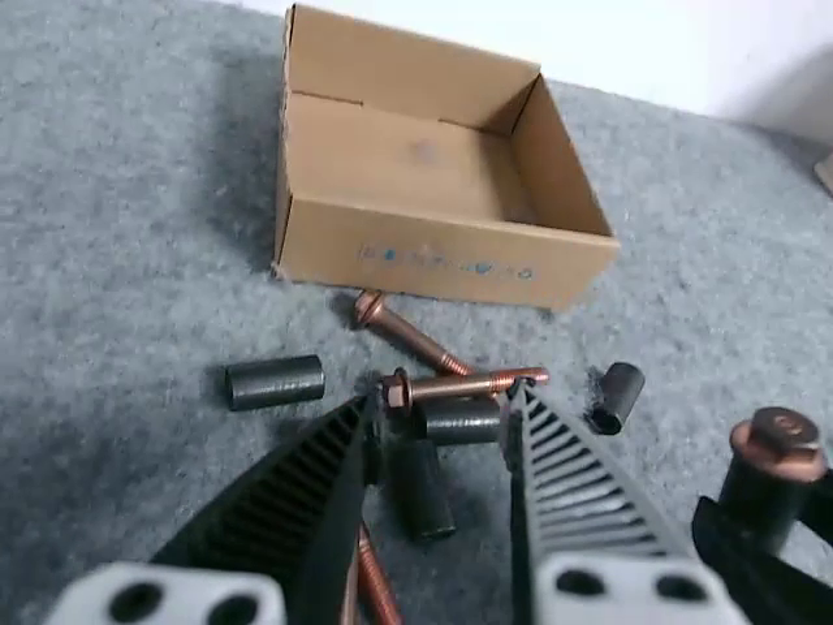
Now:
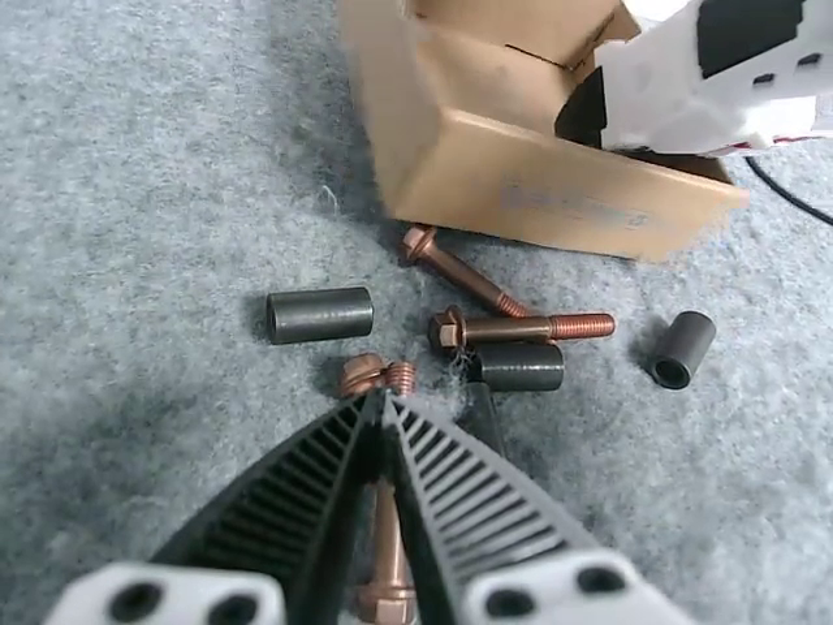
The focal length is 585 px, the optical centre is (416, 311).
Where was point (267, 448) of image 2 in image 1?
hidden
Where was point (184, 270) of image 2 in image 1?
[147, 345]
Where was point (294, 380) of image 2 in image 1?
[252, 445]
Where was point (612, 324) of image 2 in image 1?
[547, 377]
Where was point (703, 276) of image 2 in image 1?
[635, 327]
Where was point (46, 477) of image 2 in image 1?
[15, 550]
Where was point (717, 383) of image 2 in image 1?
[649, 428]
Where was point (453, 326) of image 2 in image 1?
[400, 387]
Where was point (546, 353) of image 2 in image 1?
[486, 408]
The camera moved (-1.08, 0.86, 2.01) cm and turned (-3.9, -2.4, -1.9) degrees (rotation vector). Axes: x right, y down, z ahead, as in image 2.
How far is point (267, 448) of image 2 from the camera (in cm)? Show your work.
In image 1: hidden, so can't triangulate
Depth by eye ≈ 18.2 cm
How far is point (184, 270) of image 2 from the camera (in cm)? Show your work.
In image 1: (147, 345)
Lens distortion: small
With the camera's turn undone = (147, 345) rotated by (3.9, 2.4, 1.9) degrees = (176, 297)
Shift in y = 297 - 270 = 27 px
Pixels from centre = 297 - 311 = -14 px
Depth = (focal length × move down - pixels from centre × move ahead) / shift = (585 × 0.86 - (-14) × 2.01) / 27 = (503.1 - (-28.14)) / 27 = 531.24 / 27 = 19.7 cm
